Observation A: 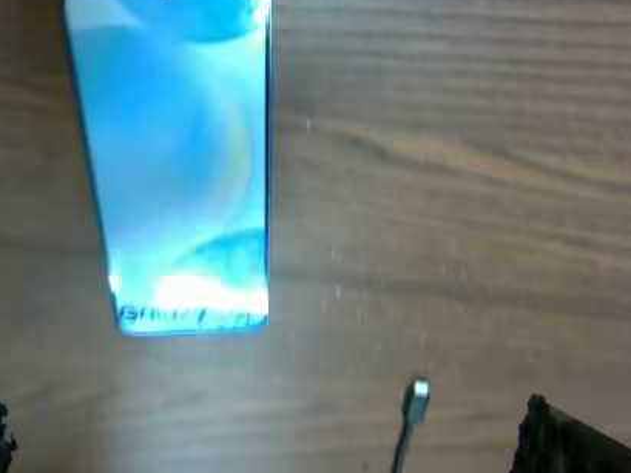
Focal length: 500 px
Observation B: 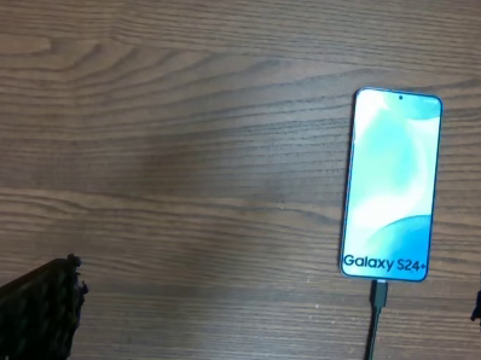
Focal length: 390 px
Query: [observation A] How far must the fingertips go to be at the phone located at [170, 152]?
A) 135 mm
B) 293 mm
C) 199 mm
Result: A)
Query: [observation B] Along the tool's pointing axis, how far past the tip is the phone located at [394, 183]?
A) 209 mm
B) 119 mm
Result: A)
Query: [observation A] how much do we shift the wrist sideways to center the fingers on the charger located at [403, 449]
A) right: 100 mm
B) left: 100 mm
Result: A)
